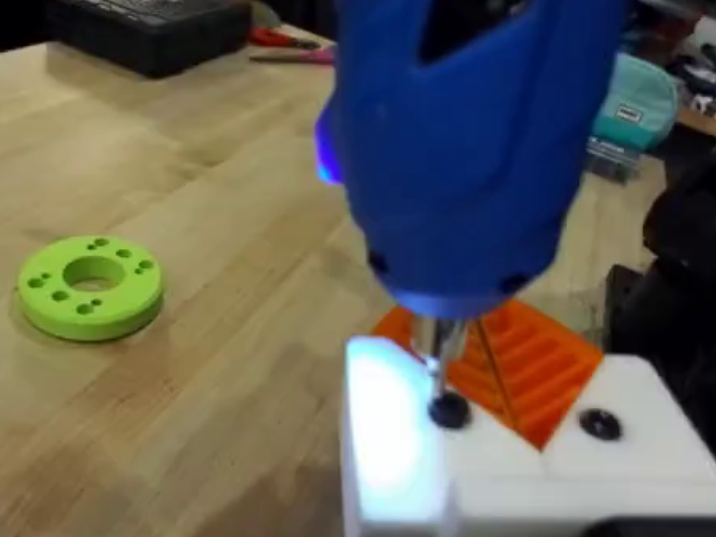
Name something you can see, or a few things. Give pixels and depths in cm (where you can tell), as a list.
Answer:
- white holder (515, 458)
- dark screw (448, 410)
- bright green disc (89, 285): 38.4 cm

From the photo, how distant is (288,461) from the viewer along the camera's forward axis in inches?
12.58

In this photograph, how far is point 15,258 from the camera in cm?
38.8

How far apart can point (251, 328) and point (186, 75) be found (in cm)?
45.2

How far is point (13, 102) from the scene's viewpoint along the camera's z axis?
1.826 ft

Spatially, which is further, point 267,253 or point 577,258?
point 577,258

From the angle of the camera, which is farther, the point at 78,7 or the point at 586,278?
the point at 78,7

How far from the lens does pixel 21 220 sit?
42.2 cm

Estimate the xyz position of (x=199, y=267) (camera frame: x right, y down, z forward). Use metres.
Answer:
(-0.120, -0.001, 0.431)

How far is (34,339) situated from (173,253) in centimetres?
12.5

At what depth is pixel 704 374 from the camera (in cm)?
38.9

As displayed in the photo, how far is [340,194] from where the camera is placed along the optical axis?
57.7 centimetres

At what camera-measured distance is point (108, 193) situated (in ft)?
1.57

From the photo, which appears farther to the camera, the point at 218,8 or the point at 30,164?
the point at 218,8

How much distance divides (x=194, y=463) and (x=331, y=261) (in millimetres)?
220

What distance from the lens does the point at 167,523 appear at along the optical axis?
0.899ft

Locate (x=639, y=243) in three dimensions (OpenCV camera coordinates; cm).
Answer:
(30.3, -2.6, 64.7)

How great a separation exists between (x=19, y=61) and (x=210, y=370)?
503mm
